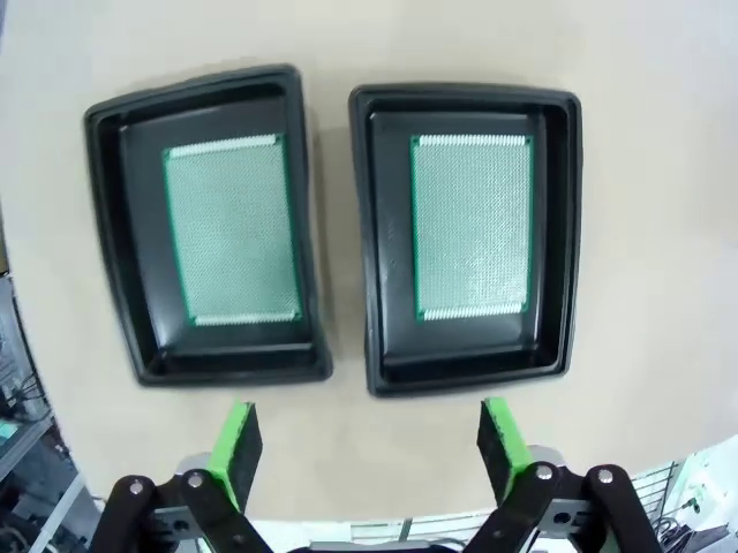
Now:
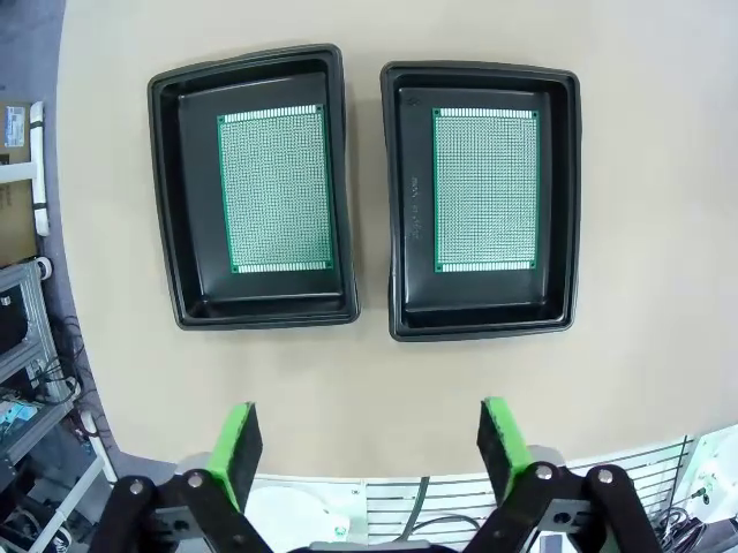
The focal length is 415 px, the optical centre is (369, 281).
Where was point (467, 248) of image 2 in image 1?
[452, 293]
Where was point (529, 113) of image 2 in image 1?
[522, 139]
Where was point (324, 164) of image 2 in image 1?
[286, 202]
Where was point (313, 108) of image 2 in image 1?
[271, 139]
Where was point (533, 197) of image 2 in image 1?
[525, 235]
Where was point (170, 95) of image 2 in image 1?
[109, 127]
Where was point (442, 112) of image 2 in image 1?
[421, 140]
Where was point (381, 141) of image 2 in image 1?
[351, 175]
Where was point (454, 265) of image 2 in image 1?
[438, 312]
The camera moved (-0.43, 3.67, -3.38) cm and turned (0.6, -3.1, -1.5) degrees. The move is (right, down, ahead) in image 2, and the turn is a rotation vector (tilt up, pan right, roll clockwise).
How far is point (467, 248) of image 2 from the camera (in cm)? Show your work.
Same point in image 1: (452, 293)
Lens distortion: small
Corrected for the turn = (452, 293) rotated by (-0.6, 3.1, 1.5) degrees = (475, 300)
Disparity in y = 300 − 248 = 52 px
Pixels from centre = 300 − 281 = 19 px
Depth = (focal length × move down − pixels from centre × move ahead) ÷ disparity = (415 × 3.67 − 19 × (-3.38)) ÷ 52 = (1523.05 − (-64.22)) ÷ 52 = 1587.27 ÷ 52 = 30.5 cm
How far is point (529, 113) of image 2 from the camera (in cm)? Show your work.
Same point in image 1: (522, 139)
Lens distortion: too large to triangulate
Estimated depth ≈ 27.2 cm
